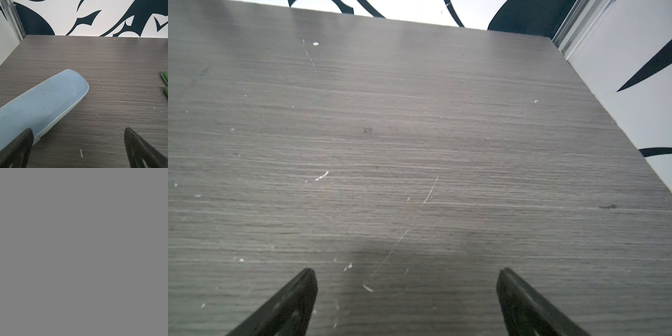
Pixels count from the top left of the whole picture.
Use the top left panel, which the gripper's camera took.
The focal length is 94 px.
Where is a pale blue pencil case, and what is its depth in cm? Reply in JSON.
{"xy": [34, 107], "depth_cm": 14.6}
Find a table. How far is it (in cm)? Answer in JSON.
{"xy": [113, 65], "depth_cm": 27.3}
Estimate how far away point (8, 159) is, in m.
0.07
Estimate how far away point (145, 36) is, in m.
0.41
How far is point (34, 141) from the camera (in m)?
0.14
